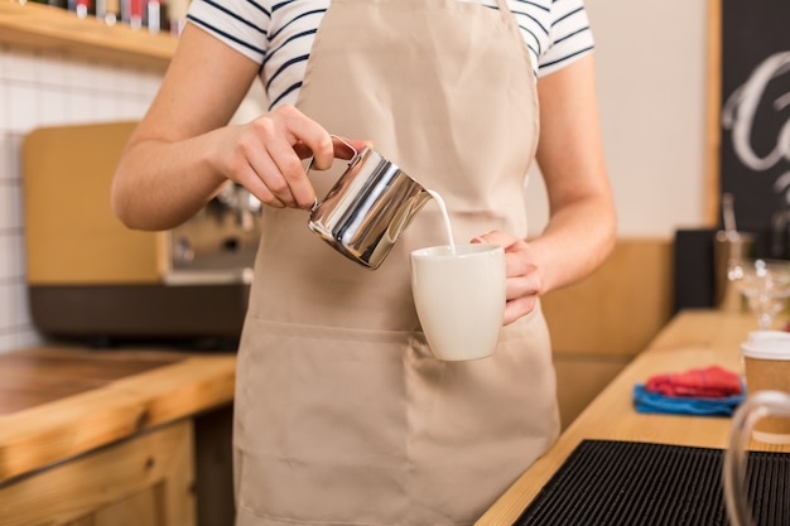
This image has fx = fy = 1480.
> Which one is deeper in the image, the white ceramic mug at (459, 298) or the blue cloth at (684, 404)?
the blue cloth
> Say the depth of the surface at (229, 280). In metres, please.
approximately 2.64 m
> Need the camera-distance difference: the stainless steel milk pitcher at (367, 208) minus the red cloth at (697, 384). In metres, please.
approximately -0.46 m
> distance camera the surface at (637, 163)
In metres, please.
approximately 3.54 m
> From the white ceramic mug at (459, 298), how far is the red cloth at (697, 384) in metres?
approximately 0.59 m
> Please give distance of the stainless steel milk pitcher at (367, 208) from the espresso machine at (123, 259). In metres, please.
approximately 1.33 m
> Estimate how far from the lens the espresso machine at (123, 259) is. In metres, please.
approximately 2.69 m
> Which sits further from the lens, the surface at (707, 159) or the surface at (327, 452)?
the surface at (707, 159)
